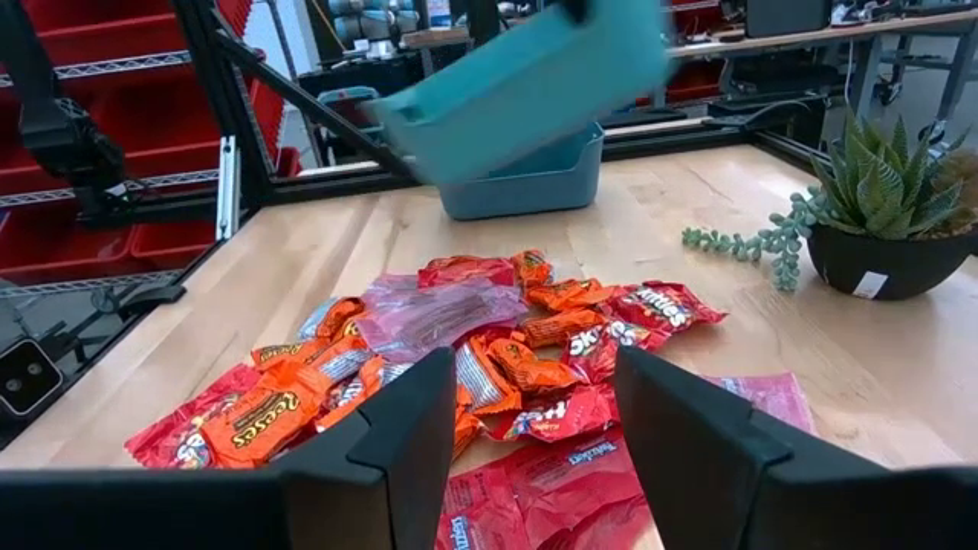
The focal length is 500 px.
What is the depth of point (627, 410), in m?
0.098
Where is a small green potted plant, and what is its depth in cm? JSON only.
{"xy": [884, 222], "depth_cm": 31.2}
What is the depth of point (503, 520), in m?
0.238
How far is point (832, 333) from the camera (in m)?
0.330
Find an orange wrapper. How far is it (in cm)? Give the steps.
Position in the image: (547, 330)
Edges: (526, 336), (605, 317)
Size in pixels = √((605 - 526)² + (336 - 317)²) = 81 px
True size ≈ 5.7 cm
Distance = focal length × true size / size in pixels = 500 × 5.7 / 81 = 35.2 cm
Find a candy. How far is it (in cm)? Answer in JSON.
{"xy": [578, 413], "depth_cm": 26.9}
